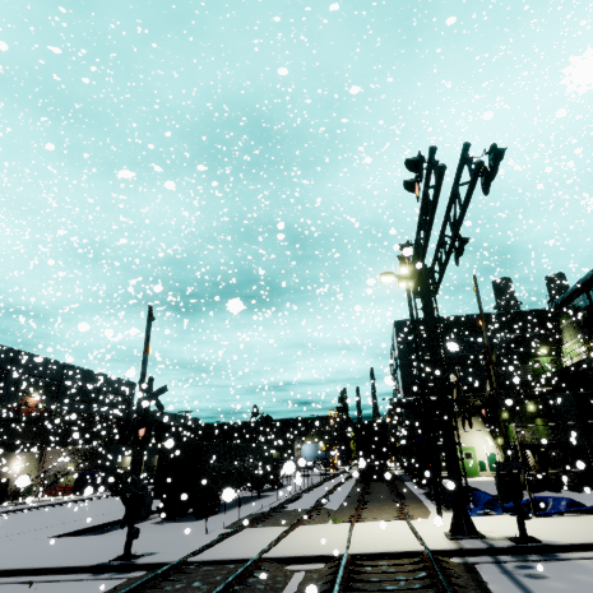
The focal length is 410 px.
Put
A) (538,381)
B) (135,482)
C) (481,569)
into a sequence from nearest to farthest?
(481,569) < (135,482) < (538,381)

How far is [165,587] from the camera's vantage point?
1043 centimetres

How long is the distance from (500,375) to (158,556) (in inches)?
449

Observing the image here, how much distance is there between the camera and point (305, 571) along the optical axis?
444 inches

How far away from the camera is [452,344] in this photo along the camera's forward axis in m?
6.30

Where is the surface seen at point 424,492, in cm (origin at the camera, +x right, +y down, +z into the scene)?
(827, 1227, 2645)

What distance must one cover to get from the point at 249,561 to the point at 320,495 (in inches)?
748

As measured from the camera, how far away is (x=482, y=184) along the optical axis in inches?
356

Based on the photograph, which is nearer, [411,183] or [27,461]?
[411,183]

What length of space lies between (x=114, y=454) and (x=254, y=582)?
1902 inches

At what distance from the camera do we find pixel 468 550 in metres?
11.0

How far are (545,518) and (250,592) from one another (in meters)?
10.8

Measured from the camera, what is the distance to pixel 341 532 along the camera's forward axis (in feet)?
48.4

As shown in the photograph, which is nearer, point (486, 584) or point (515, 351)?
point (486, 584)

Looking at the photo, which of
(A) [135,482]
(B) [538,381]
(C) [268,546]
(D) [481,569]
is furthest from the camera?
(B) [538,381]

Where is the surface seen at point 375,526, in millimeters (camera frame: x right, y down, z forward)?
(3002, 8219, 15463)

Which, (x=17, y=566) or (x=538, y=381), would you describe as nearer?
(x=17, y=566)

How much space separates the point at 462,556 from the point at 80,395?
5949 centimetres

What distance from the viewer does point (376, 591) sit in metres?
8.91

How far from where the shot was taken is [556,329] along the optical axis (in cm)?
3942

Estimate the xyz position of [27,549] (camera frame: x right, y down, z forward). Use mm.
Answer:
(-9341, 8786, 16502)

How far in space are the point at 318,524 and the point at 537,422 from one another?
18976 mm

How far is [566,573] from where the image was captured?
30.2 ft
